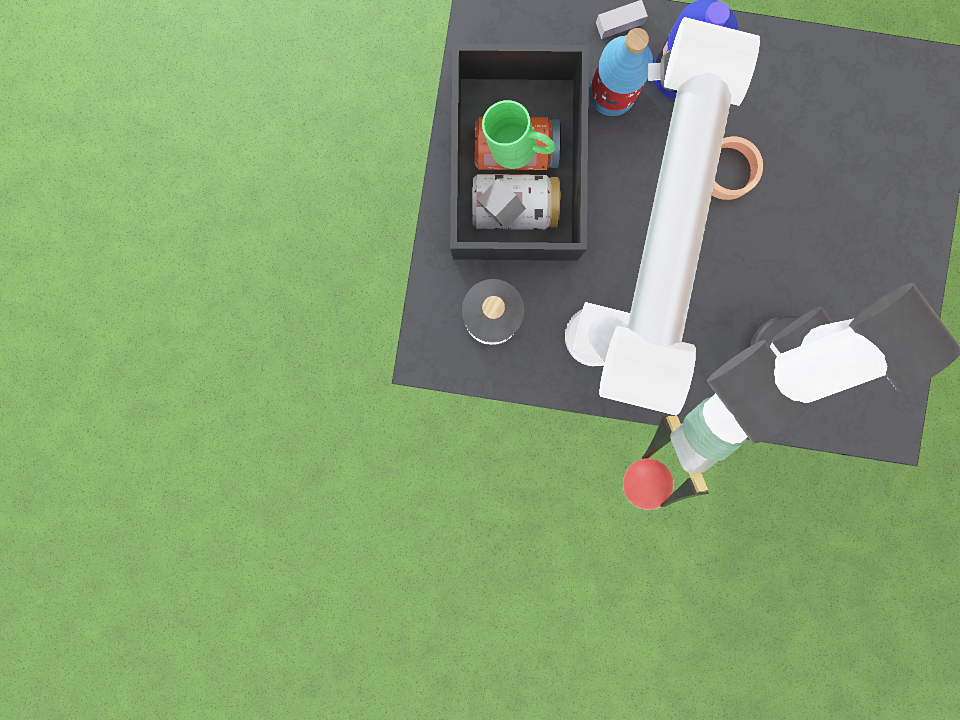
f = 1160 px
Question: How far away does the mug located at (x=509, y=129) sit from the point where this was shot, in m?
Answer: 1.77 metres

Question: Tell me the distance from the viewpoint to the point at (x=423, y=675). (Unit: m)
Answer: 2.54 metres

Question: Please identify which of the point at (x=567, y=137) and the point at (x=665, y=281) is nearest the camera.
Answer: The point at (x=665, y=281)

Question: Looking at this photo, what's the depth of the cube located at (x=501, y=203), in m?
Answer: 1.72 metres

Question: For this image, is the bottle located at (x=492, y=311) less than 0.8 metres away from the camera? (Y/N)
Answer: N

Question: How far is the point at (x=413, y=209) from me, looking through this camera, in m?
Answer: 2.55 metres

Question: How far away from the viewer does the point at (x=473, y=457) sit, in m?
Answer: 2.55 metres

